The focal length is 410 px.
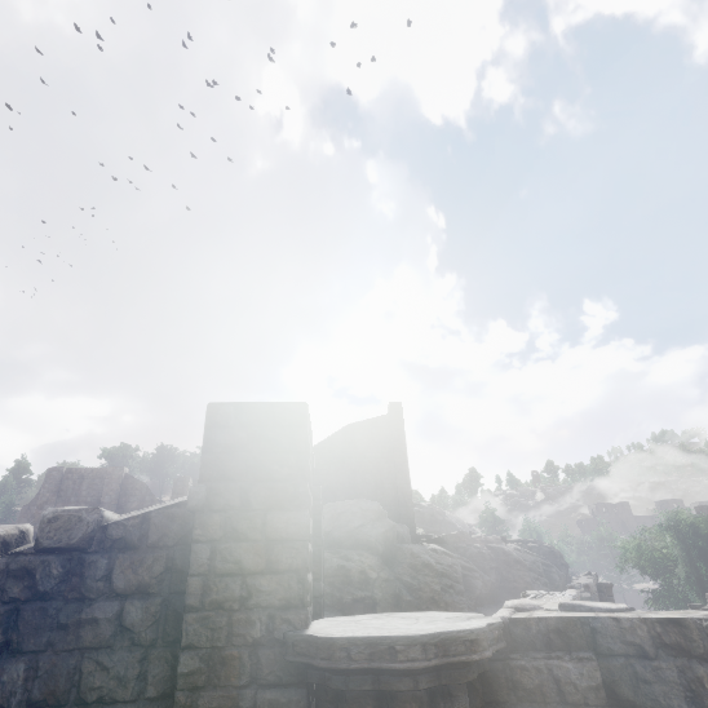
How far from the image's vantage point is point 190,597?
171 inches

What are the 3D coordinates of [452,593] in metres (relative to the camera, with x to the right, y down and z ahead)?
(6.51, 16.22, 27.03)

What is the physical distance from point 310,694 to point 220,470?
103 inches

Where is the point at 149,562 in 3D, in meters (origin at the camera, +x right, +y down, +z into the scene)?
(-2.37, 2.48, 4.73)

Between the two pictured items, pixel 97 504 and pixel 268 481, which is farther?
pixel 97 504

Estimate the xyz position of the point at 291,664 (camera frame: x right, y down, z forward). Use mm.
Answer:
(-640, 3217, 4136)

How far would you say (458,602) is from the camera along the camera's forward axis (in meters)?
26.6

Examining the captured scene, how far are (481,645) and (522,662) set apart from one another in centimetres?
87

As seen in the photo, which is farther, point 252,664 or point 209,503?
point 209,503

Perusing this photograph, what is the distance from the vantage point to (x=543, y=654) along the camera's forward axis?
421 cm

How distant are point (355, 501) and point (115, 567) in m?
29.0

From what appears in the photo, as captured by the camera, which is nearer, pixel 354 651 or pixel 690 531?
pixel 354 651

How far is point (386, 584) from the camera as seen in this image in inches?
1015

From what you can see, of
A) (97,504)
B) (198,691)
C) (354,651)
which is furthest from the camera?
(97,504)

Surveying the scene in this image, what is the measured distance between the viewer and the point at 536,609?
5.26m

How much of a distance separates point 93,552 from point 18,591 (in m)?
0.81

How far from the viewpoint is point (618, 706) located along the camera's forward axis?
3940 millimetres

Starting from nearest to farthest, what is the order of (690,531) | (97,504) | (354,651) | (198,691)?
(354,651), (198,691), (690,531), (97,504)

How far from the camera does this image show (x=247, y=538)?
15.3 feet

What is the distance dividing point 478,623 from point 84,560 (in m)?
4.41

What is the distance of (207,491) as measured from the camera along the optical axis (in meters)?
4.85

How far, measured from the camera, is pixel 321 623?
4.78 meters

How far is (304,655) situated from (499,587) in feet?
112
